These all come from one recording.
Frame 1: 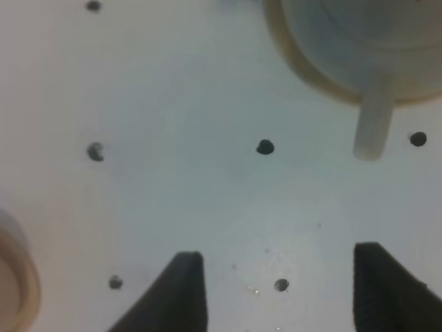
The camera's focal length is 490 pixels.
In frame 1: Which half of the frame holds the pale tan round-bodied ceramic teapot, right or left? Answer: Right.
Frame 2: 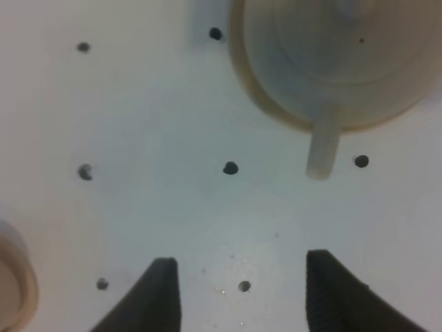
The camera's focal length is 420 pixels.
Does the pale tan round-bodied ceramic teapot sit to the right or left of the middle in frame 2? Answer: Right.
